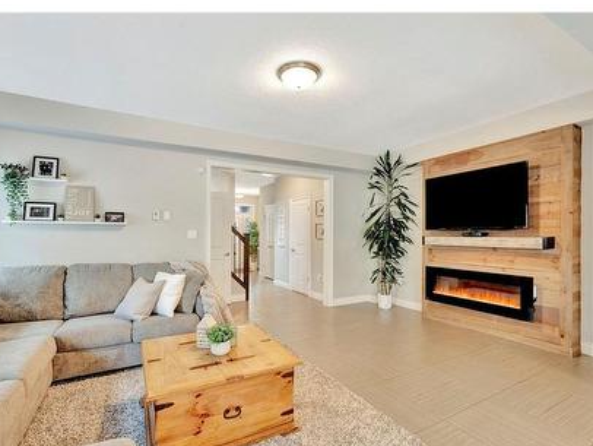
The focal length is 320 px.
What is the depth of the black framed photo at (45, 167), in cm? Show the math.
Edge pixels: (31, 167), (59, 167)
Actual size ≈ 28.5 cm
Apparent size = 59 − 31 = 28 px
Distance from the camera = focal length × actual size ÷ apparent size = 320 × 28.5 ÷ 28 = 325.7 cm
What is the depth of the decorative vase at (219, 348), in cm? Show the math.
Edge pixels: (209, 348), (232, 345)
Actual size ≈ 13.7 cm
Apparent size = √((232 − 209)² + (348 − 345)²) = 23 px
Distance from the camera = focal length × actual size ÷ apparent size = 320 × 13.7 ÷ 23 = 190.6 cm
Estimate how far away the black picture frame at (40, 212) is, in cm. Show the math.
Edge pixels: (23, 210), (56, 211)
Actual size ≈ 34.4 cm
Apparent size = √((56 − 23)² + (211 − 210)²) = 33 px
Distance from the camera = focal length × actual size ÷ apparent size = 320 × 34.4 ÷ 33 = 333.6 cm
